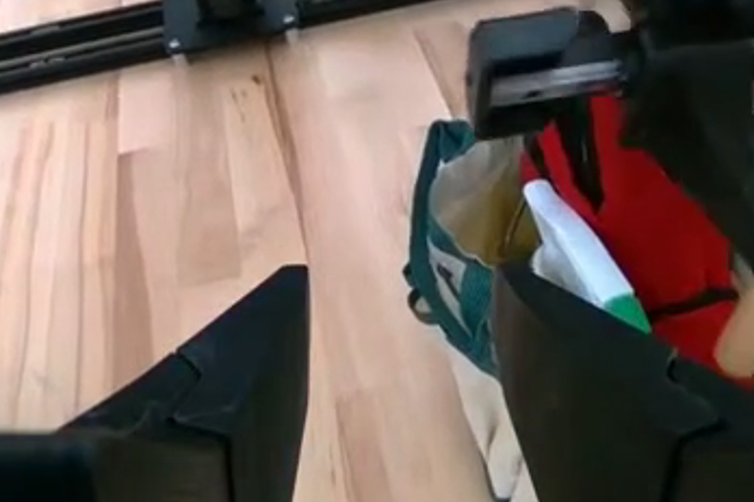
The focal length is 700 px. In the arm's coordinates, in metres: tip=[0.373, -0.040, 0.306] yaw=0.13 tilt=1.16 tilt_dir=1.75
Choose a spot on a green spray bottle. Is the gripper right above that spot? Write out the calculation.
Green spray bottle: pixel (577, 267)
Going straight down, the gripper lands: below the image
Gap right in the image ~ 0.068 m
Gap up in the image ~ 0.116 m
Image right, in the arm's axes = (cos(yaw), sin(yaw)) = (cos(0.13), sin(0.13)) = (0.992, 0.130)
Image up, in the arm's axes = (-sin(yaw), cos(yaw)) = (-0.130, 0.992)
Move = gap right * image right + gap up * image up = 0.068 * (0.992, 0.130) + 0.116 * (-0.130, 0.992) = (0.052, 0.124) m
Target = tip + move = (0.373, -0.040) + (0.052, 0.124) = (0.425, 0.084) m
Length of the move = sqrt(0.052**2 + 0.124**2) = 0.134 m
Lined up (within 0.02 m)? 0.134 >= 0.02, so no
